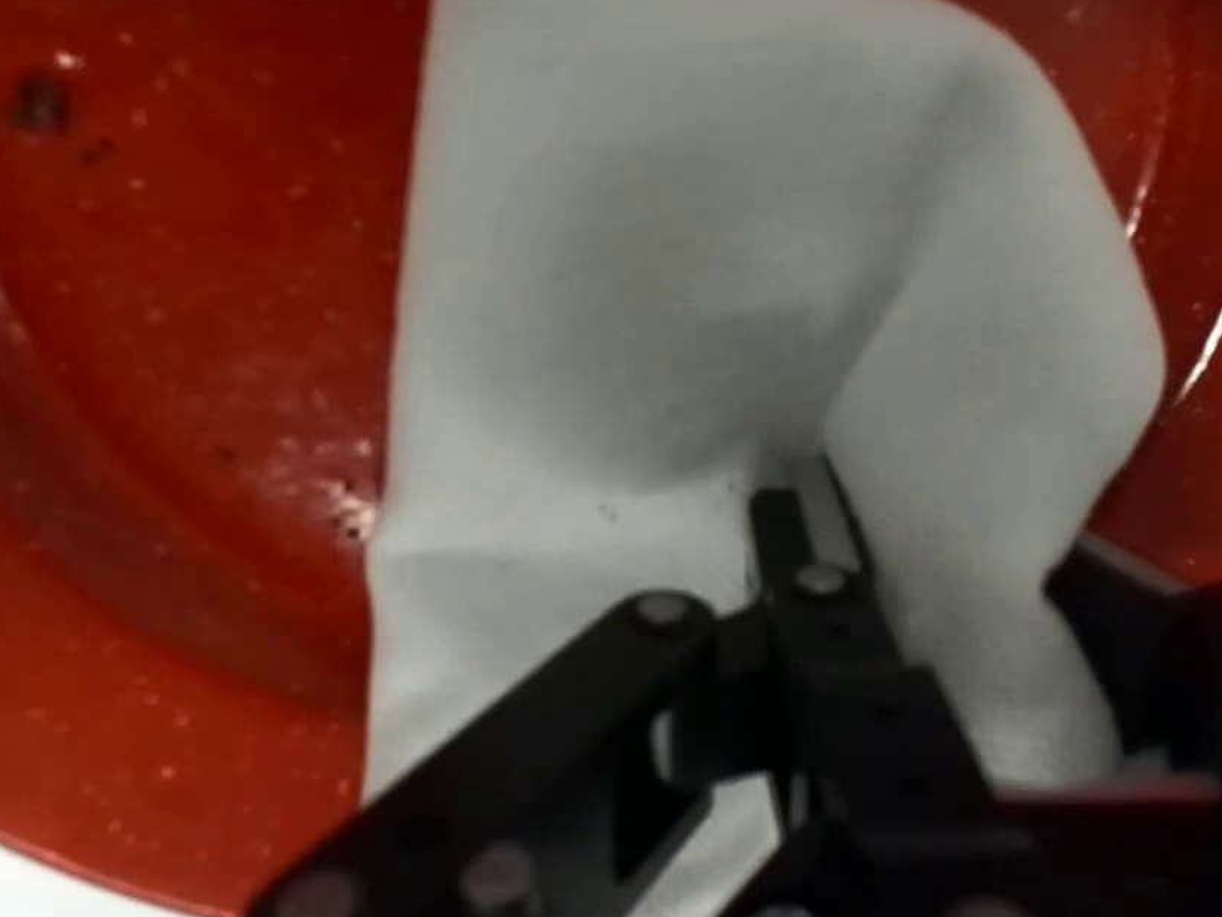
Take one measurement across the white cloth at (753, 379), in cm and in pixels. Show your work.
Real span ≈ 10.3 cm
Edges: (399, 339), (1142, 424)
Span in pixels = sqrt((1142 - 399)^2 + (424 - 339)^2) = 748 px
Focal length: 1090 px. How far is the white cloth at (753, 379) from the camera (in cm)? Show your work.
Distance from the camera = focal length * real span / span in pixels = 1090 * 10.3 / 748 = 15.0 cm
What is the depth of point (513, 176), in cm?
14.9
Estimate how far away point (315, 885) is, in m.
0.08
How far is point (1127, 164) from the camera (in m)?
0.18
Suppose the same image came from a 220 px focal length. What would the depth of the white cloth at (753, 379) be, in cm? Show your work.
Distance from the camera = focal length * real span / span in pixels = 220 * 10.3 / 748 = 3.0 cm
